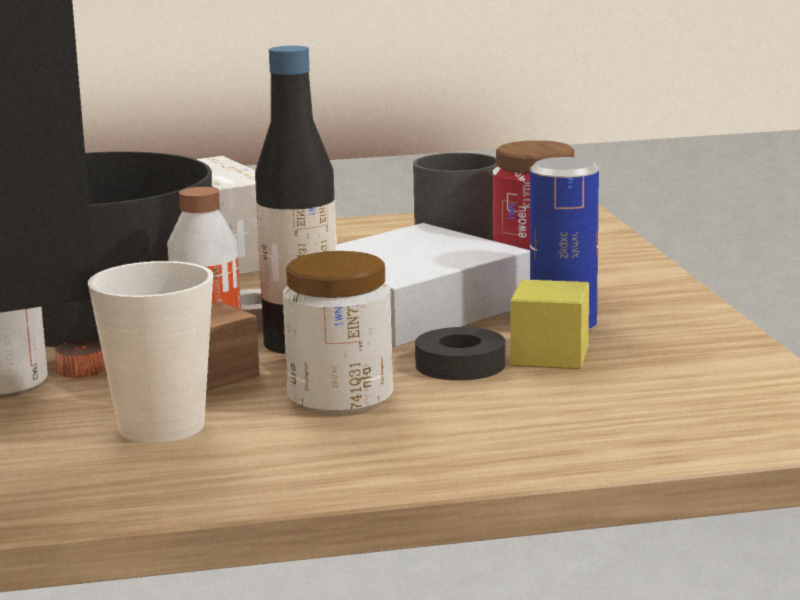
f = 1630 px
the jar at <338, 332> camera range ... 111 centimeters
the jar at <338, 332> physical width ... 7 centimeters
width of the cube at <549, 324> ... 6 centimeters
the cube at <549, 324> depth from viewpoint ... 120 centimeters
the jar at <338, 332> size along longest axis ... 12 centimeters
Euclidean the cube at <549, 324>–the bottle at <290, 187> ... 22 centimeters
